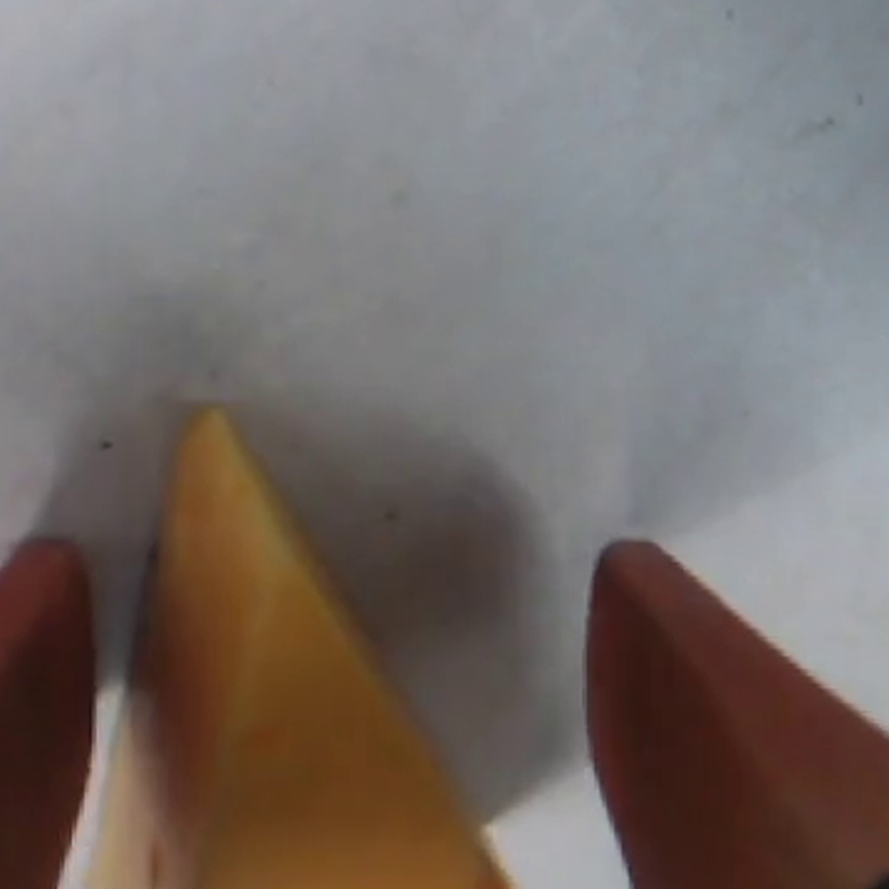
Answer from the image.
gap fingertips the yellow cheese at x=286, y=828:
27 mm.
